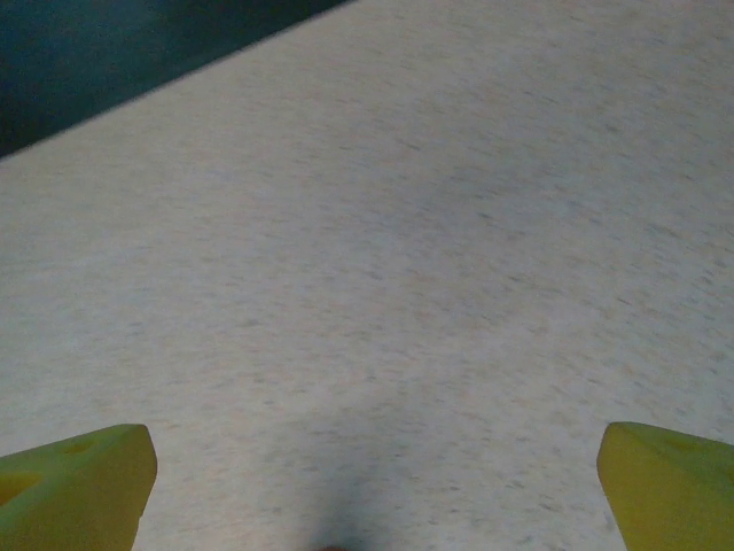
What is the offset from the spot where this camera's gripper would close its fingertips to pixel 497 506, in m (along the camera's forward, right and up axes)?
(0.156, 0.070, -0.092)

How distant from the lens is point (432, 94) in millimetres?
356

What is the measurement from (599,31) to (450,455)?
320 mm

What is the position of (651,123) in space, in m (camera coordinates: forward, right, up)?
(0.296, 0.189, 0.104)

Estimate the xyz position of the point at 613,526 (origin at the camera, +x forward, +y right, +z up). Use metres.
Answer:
(0.230, 0.127, -0.127)

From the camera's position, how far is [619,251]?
0.275 m

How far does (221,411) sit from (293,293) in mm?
98

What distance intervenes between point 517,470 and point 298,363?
0.155m

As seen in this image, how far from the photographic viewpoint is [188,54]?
1.430 feet

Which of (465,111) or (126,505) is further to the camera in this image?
(465,111)

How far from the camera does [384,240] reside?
0.325 m

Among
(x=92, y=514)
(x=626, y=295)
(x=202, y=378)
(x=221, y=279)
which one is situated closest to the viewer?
(x=92, y=514)

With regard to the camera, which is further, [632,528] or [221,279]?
[221,279]

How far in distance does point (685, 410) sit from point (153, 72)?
519mm

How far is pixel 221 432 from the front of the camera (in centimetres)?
31.3

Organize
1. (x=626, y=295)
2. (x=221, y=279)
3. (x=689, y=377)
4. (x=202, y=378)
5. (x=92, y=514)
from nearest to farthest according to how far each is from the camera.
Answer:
1. (x=92, y=514)
2. (x=689, y=377)
3. (x=626, y=295)
4. (x=202, y=378)
5. (x=221, y=279)

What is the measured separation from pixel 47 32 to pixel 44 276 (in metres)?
0.218

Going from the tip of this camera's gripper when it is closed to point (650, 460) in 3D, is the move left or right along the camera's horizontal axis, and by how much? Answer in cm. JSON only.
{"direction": "right", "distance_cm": 4.8}

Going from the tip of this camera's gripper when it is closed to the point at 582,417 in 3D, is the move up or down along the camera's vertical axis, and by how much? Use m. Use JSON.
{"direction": "down", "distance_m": 0.043}

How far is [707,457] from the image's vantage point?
0.240ft

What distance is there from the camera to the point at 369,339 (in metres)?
0.304

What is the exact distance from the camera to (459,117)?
342mm

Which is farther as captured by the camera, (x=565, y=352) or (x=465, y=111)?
(x=465, y=111)

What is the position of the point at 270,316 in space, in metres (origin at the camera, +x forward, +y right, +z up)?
(0.333, -0.073, -0.027)

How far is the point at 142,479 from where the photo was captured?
9.0 cm

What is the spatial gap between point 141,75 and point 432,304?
37.9 cm

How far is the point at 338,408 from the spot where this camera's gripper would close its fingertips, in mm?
208
